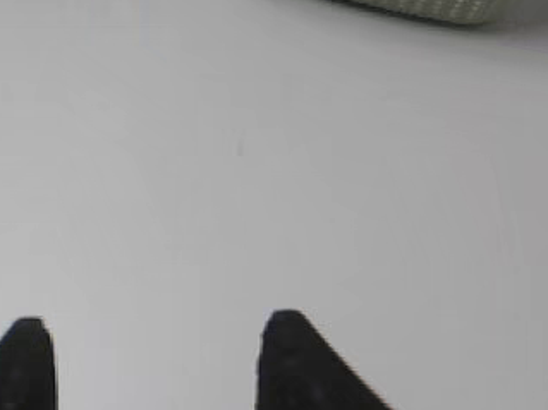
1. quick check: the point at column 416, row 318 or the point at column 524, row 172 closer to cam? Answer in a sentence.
The point at column 416, row 318 is nearer the lens.
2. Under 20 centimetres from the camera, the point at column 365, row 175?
no
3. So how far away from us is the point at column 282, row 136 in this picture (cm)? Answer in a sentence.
I'd estimate 44.6 centimetres.
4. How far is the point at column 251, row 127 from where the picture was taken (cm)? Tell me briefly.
44.7 centimetres or so.
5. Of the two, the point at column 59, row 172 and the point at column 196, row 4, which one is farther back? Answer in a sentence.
The point at column 196, row 4 sits farther back.
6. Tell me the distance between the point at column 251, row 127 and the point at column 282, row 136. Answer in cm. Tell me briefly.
approx 1.7 centimetres
